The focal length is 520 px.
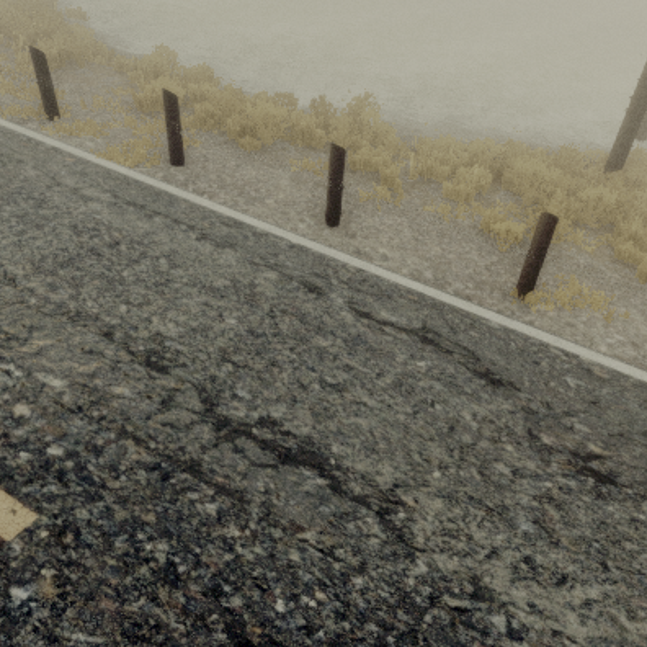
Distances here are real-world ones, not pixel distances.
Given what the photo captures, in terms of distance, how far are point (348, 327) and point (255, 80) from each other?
9.41 meters

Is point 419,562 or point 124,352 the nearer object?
point 419,562

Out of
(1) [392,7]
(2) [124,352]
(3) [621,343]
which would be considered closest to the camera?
(2) [124,352]

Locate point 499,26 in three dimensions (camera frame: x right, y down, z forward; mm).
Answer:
(8375, -14132, 23069)

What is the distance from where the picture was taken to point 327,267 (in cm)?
552

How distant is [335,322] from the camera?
187 inches

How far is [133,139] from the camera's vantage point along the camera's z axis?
818 cm

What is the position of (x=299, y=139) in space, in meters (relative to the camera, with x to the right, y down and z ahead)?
(-0.35, -3.00, 8.40)

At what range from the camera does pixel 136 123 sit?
8.36 metres

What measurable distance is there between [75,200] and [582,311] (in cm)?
579

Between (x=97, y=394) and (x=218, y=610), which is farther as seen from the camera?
(x=97, y=394)

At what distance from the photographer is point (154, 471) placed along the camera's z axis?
3.49 metres

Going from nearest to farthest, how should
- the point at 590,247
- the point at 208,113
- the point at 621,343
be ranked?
the point at 621,343 < the point at 590,247 < the point at 208,113

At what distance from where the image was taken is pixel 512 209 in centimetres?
710

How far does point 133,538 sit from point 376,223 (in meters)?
4.65

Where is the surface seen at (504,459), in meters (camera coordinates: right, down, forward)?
(1.29, 0.96, 3.65)

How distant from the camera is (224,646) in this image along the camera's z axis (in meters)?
2.75

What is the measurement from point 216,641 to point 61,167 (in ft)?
19.8

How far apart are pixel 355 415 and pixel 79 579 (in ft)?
6.10

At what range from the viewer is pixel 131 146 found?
7731mm

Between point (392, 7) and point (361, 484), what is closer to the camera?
point (361, 484)

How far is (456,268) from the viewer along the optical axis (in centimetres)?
595

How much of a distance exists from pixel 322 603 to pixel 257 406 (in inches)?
56.6
